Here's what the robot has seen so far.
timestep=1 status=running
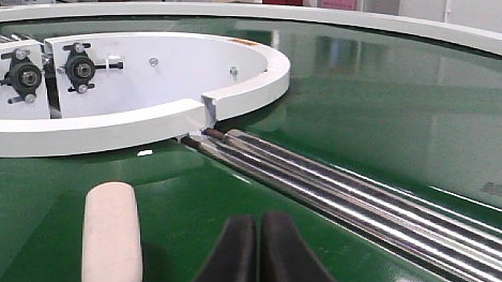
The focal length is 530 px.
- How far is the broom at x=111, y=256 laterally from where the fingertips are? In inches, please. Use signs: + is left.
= 3.5
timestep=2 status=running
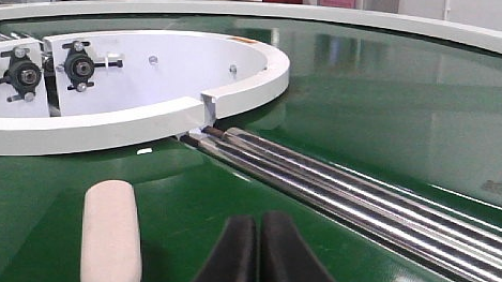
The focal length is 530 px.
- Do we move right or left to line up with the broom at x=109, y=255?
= left
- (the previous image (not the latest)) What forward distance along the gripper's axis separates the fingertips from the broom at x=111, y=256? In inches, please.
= 7.2
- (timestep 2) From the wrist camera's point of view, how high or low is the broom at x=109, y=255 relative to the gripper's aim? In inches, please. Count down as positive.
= 5.2
